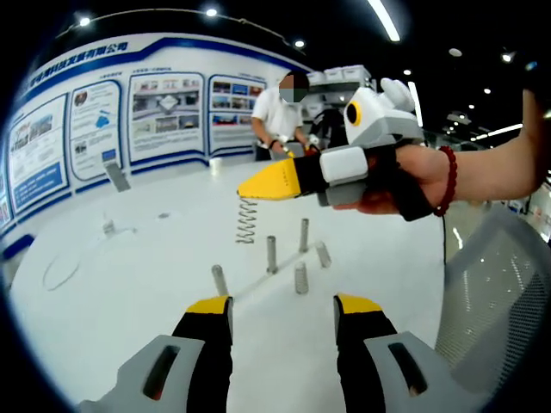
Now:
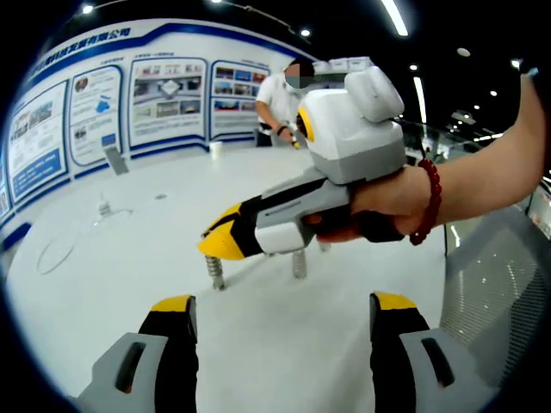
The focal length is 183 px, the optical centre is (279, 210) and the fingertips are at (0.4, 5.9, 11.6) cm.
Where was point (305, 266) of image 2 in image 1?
[307, 282]
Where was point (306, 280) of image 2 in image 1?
[308, 295]
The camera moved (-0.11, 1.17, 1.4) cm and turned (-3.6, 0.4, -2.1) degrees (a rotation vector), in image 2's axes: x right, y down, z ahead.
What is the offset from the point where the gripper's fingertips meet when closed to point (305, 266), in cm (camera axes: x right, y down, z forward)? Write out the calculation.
Match in image 1: (307, 282)
Lens distortion: small
Without the rotation = (307, 282) rotated by (3.6, -0.4, 2.1) degrees = (303, 270)
Parallax in y = 270 - 266 = 4 px, too small to triangulate
Depth by eye: about 22.3 cm
Right of the camera: about 3.3 cm
Down from the camera: about 7.0 cm
Offset = (right, down, depth) - fingertips = (3.3, 7.0, 22.3) - (0.4, 5.9, 11.6) = (2.9, 1.1, 10.7) cm
Would closing now pinch that exact spot? no
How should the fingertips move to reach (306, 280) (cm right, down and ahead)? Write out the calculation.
Match in image 1: (308, 295)
Lens distortion: small
Without the rotation = (308, 295) rotated by (3.6, -0.4, 2.1) degrees = (303, 282)
Parallax in x = 303 - 306 = -3 px, too small to triangulate
Depth by eye: about 20.6 cm
Right of the camera: about 3.1 cm
Down from the camera: about 8.4 cm
Offset = (right, down, depth) - fingertips = (3.1, 8.4, 20.6) - (0.4, 5.9, 11.6) = (2.7, 2.5, 9.0) cm
Would closing now pinch that exact spot? no
